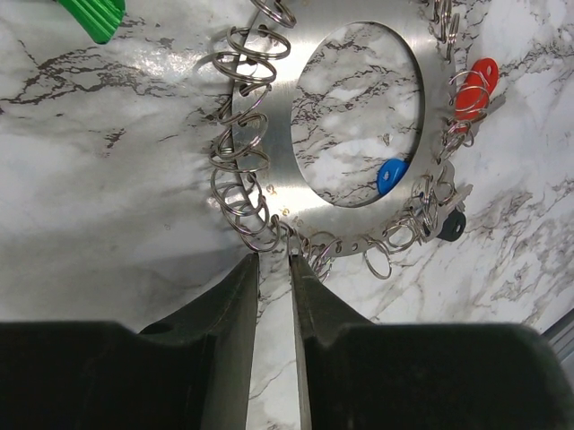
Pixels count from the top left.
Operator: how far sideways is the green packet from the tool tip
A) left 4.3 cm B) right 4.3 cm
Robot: A
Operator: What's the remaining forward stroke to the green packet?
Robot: 1.8 cm
